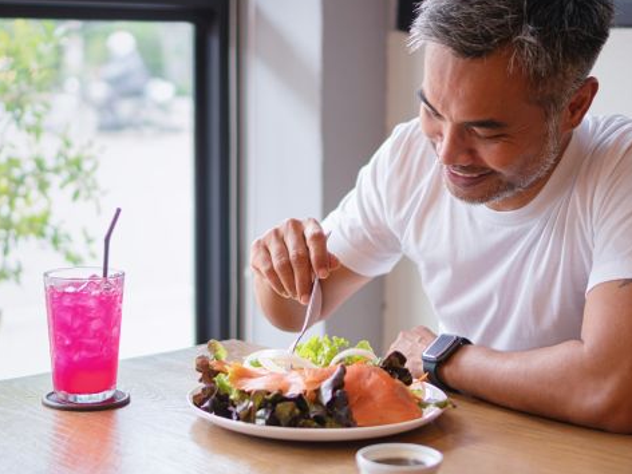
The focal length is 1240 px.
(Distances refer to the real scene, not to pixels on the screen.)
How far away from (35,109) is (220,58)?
0.52m

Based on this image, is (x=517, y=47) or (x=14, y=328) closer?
(x=517, y=47)

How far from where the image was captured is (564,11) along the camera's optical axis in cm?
184

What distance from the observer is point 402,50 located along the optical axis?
3182 mm

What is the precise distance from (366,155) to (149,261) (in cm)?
66

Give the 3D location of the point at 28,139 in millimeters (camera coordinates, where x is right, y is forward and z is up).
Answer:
(-720, 3085, 243)

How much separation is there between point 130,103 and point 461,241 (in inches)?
57.2

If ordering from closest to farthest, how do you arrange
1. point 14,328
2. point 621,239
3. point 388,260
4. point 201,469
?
point 201,469, point 621,239, point 388,260, point 14,328

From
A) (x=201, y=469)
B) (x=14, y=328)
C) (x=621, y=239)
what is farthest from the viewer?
(x=14, y=328)

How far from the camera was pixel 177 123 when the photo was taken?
11.0 feet

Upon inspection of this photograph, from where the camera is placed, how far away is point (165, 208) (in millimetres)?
3375

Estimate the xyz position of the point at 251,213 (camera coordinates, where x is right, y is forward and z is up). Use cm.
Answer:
(-17, 333, 6)

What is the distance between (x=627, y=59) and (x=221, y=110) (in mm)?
1163

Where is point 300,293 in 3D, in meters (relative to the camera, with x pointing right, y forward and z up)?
(-0.02, 1.91, -0.09)

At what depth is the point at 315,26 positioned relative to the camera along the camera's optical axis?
311 centimetres

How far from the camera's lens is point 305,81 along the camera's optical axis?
3.15 meters

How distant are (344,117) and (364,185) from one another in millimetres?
935

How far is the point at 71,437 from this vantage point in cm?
160

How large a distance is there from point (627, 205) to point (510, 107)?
8.7 inches

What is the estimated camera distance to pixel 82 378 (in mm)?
1739

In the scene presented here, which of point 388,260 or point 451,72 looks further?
point 388,260

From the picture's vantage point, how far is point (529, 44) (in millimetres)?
1800

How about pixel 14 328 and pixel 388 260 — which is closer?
pixel 388 260
